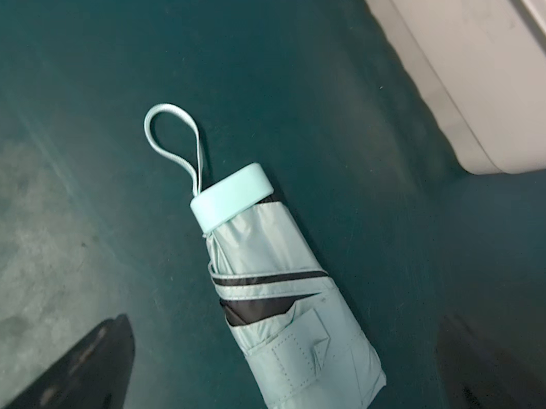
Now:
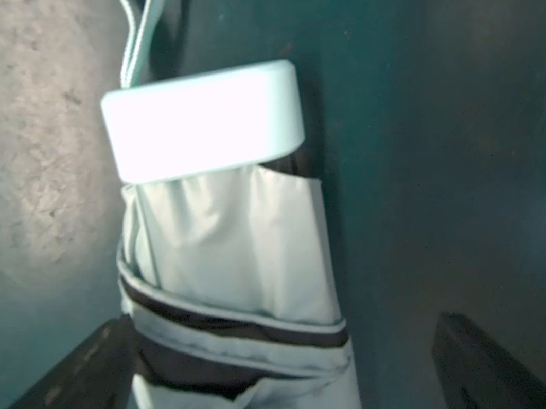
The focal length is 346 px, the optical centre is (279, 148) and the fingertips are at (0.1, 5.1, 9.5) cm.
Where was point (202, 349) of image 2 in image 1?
[262, 294]
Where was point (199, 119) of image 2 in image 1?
[233, 190]
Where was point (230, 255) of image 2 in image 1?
[260, 246]
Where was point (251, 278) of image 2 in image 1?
[272, 254]
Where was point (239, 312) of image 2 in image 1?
[272, 272]
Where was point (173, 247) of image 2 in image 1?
[236, 249]
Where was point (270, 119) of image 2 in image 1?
[256, 183]
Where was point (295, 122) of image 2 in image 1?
[266, 181]
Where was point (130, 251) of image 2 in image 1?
[215, 263]
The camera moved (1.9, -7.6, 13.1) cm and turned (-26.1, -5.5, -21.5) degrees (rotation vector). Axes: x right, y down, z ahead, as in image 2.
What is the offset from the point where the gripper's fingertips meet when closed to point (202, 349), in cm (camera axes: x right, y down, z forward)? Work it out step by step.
Match in image 1: (262, 294)
Lens distortion: small
Corrected for the turn = (262, 294) rotated by (26.1, 5.5, 21.5) degrees = (275, 123)
Disparity in y = 123 - 349 = -226 px
Pixels from centre = 123 - 148 = -25 px
Depth = (focal length * move down - pixels from centre * move ahead) / disparity = (346 * (-7.6) - (-25) * 13.1) / (-226) = (-2629.6 - (-327.5)) / (-226) = -2302.1 / (-226) = 10.2 cm
Right of the camera ~ -2.3 cm
Down from the camera ~ 5.5 cm
Offset = (right, down, depth) - fingertips = (-2.3, 5.5, 10.2) - (0.1, 5.1, 9.5) = (-2.4, 0.4, 0.7) cm
Is that point where the fingertips would close? maybe
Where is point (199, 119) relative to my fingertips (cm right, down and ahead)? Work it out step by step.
Match in image 1: (233, 190)
Lens distortion: small, but non-square pixels can throw off triangulation
Depth ~ 9.0 cm
Right of the camera = (x - centre x) * depth / focal length = (199 - 279) * 9.0 / 346 = -2.1 cm
Down from the camera = (y - centre y) * depth / focal length = (119 - 148) * 9.0 / 346 = -0.8 cm
Offset = (right, down, depth) - fingertips = (-2.1, -0.8, 9.0) - (0.1, 5.1, 9.5) = (-2.2, -5.9, -0.5) cm
Is that point where the fingertips would close? no
